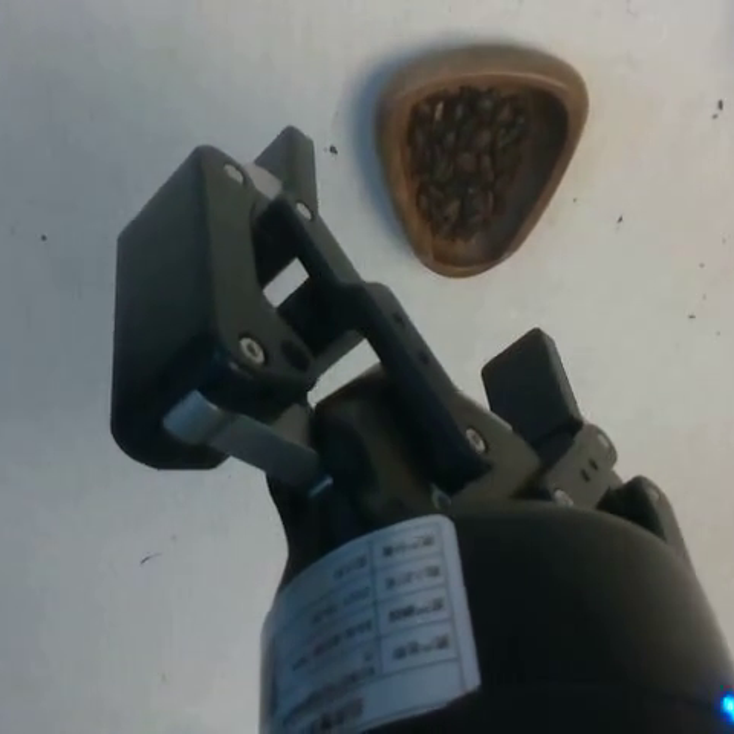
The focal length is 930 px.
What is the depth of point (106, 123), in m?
0.36
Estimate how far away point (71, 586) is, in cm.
56.3
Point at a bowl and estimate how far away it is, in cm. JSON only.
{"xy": [482, 123], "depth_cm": 34.9}
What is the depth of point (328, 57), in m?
0.34
